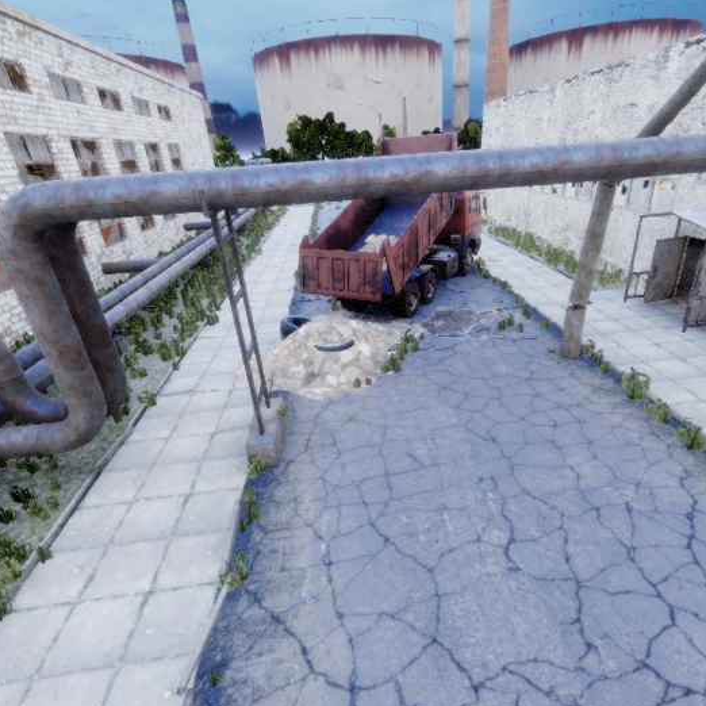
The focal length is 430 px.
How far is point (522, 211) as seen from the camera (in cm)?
2645

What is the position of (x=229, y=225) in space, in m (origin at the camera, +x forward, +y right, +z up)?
(8.00, -2.18, 2.28)

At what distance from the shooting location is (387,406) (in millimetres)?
10299

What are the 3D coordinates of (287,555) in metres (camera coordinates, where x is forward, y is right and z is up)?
(6.69, -0.99, -3.13)

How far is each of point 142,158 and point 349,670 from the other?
3195cm

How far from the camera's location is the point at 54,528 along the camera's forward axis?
7.62 meters

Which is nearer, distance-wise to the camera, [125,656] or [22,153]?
[125,656]

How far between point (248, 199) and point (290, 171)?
2.51ft

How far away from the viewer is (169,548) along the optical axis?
7101 millimetres

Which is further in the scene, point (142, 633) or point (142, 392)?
point (142, 392)

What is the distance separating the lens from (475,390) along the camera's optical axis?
10565mm

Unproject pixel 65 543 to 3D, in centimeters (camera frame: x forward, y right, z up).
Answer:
(747, -473, -316)

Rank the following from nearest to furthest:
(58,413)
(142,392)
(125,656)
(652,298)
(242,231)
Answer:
1. (125,656)
2. (58,413)
3. (142,392)
4. (652,298)
5. (242,231)

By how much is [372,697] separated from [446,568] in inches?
76.0

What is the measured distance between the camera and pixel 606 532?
20.8ft

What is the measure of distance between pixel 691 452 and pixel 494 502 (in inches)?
161

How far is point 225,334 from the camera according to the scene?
1568cm

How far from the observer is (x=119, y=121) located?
26.7 meters

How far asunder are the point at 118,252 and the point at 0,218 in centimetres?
1966

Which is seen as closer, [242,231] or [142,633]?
[142,633]

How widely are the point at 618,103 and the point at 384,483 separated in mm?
18038

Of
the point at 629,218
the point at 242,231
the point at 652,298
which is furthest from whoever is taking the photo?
the point at 242,231

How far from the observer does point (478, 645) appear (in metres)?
5.11
